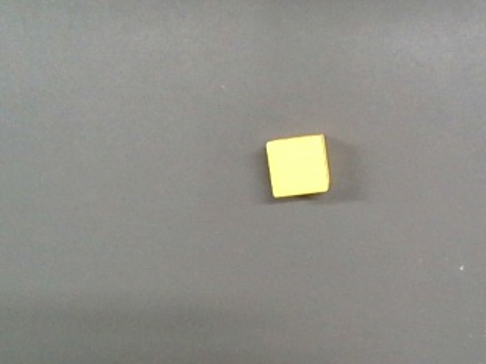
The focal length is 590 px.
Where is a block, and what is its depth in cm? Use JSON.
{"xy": [299, 157], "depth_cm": 53.0}
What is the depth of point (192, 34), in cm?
55.9
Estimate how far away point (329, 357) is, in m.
0.61
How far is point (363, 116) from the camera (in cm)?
56.8
